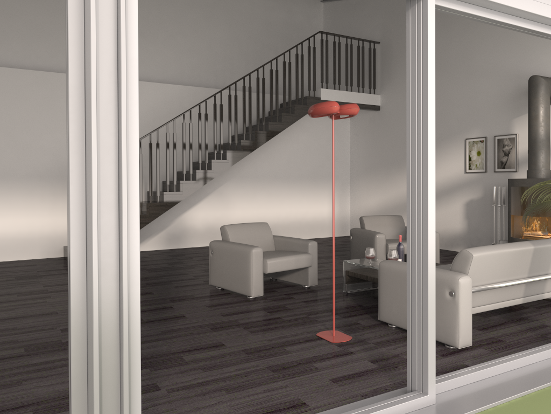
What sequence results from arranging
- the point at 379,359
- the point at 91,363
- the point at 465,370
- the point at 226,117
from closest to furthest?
the point at 91,363, the point at 465,370, the point at 379,359, the point at 226,117

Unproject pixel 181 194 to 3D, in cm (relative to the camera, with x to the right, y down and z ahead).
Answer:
(-153, 9, 778)

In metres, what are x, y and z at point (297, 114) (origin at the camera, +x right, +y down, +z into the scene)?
(0.41, -1.37, 8.88)

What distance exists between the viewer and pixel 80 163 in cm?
172

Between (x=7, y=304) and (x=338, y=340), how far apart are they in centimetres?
333

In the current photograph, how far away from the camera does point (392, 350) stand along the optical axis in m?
3.39

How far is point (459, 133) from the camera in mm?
8169

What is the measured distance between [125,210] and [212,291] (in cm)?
374

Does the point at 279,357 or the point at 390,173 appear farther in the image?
the point at 390,173

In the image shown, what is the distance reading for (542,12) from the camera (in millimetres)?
2958

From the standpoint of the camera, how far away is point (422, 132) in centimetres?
251

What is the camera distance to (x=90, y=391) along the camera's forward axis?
1.69 meters

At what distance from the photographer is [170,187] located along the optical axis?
27.0ft

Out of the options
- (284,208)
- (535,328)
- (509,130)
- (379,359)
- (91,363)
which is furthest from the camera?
(284,208)

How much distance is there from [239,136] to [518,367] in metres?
6.71

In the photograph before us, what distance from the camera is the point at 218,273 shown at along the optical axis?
209 inches

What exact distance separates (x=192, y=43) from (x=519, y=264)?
26.4 feet

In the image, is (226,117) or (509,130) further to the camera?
(226,117)

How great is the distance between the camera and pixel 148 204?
24.6 ft

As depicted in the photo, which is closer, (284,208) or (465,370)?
(465,370)

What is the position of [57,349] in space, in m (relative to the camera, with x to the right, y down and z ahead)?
(-1.57, 1.16, 3.44)

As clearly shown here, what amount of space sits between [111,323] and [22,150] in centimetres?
682

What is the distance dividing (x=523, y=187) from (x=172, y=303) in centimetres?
480
